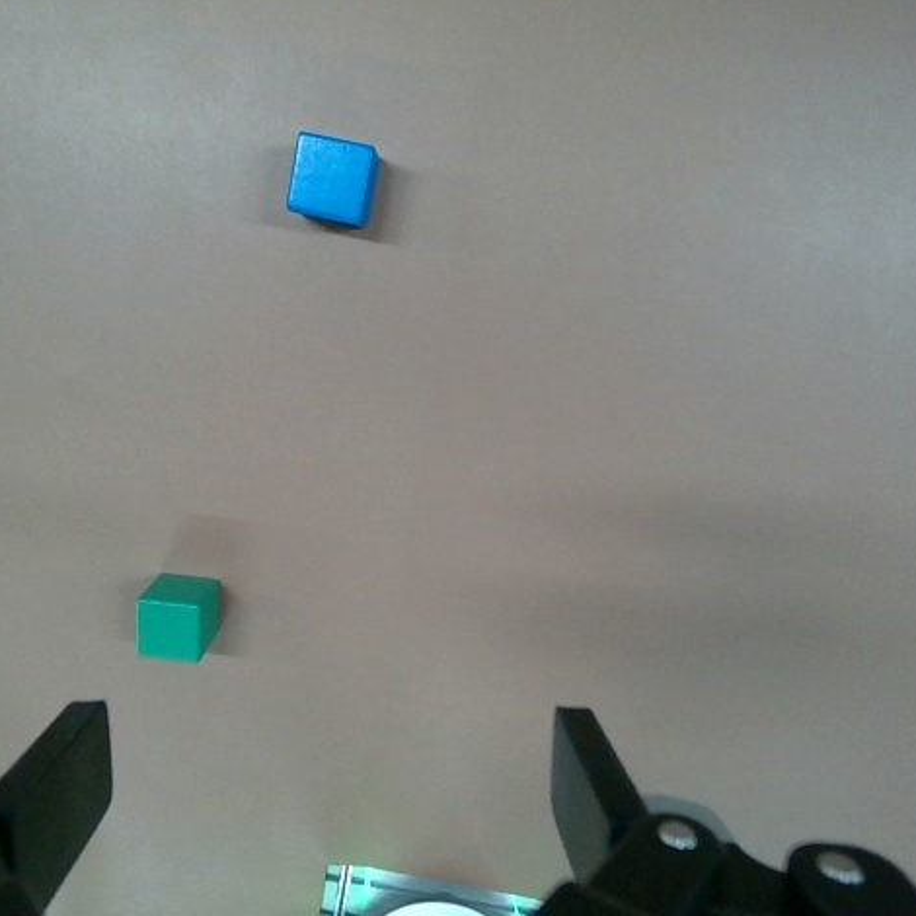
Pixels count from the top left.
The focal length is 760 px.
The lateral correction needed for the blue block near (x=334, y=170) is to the left.
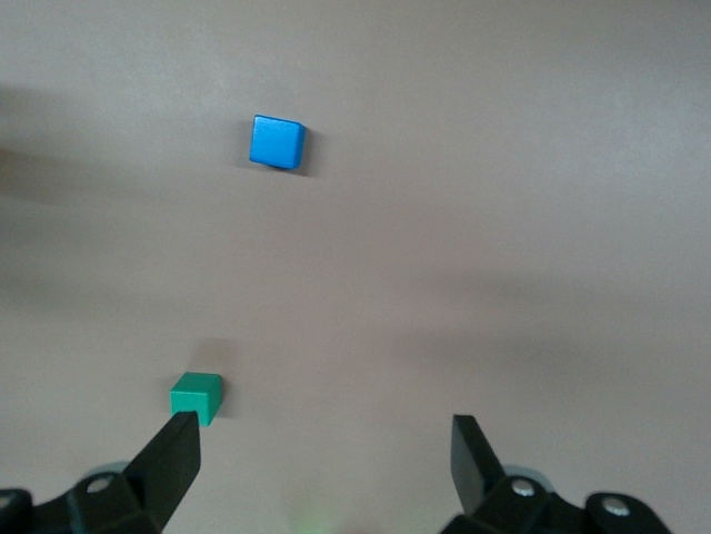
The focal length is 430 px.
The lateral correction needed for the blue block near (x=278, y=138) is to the left.
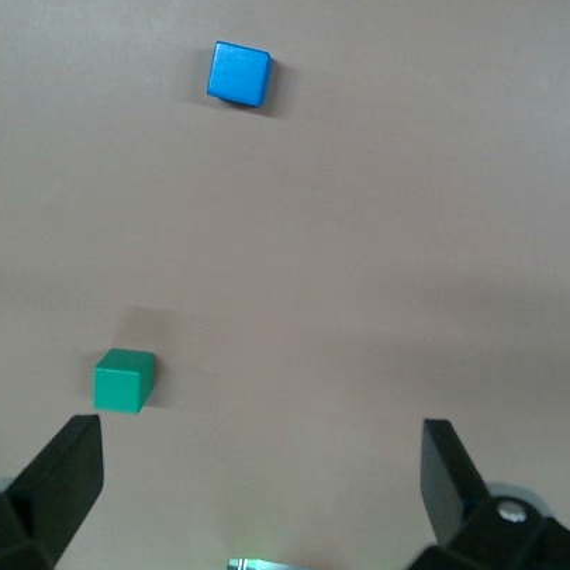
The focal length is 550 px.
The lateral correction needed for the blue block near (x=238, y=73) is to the left.
